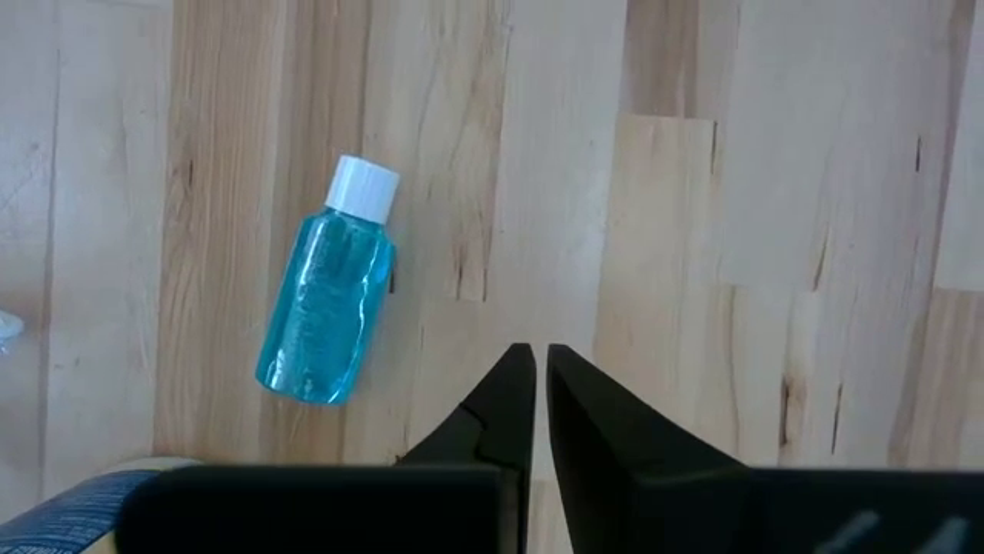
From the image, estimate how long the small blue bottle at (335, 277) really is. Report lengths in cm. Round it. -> 9
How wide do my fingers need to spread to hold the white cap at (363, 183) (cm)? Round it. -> 2
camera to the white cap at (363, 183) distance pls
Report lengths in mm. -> 175
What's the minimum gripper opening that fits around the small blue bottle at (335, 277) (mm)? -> 35
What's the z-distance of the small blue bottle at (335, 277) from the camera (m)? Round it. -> 0.18
